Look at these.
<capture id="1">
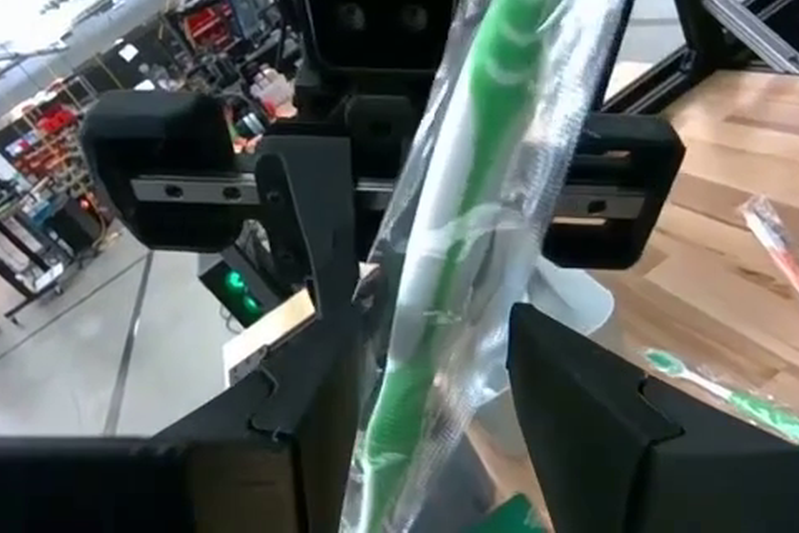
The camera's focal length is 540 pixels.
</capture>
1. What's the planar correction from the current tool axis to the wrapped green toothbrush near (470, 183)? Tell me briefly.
Translate 0.5 centimeters right and 2.7 centimeters up.
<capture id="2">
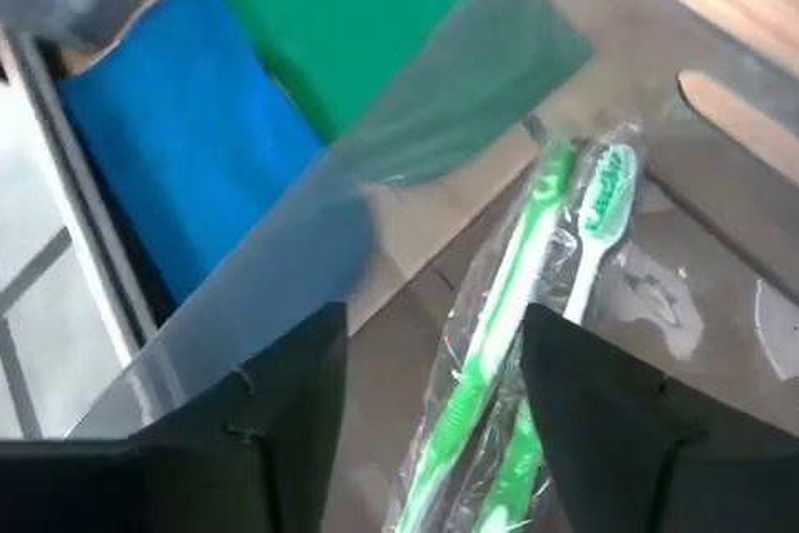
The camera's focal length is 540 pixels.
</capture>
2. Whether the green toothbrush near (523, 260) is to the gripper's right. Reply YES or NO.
YES
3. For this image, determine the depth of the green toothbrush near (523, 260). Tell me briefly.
Around 17.1 centimeters.
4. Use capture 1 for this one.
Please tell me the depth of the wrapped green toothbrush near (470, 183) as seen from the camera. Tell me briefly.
About 11.3 centimeters from the camera.
